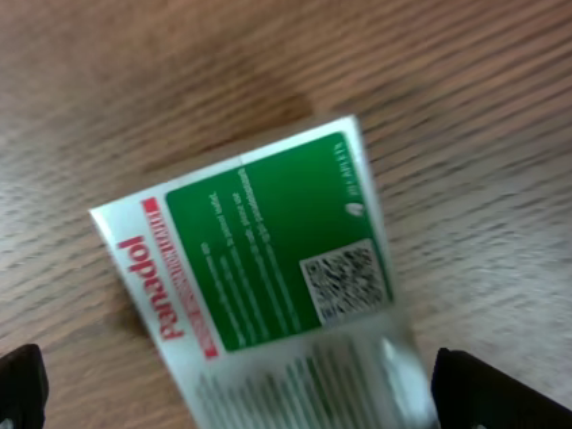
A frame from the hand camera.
1. what depth is the white-and-green carton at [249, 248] at
Report lengths in cm.
approx. 8.1 cm
2. Report the horizontal and vertical correction that brings the gripper in line with the white-and-green carton. Report lengths in cm.
right by 0.0 cm, then up by 3.1 cm
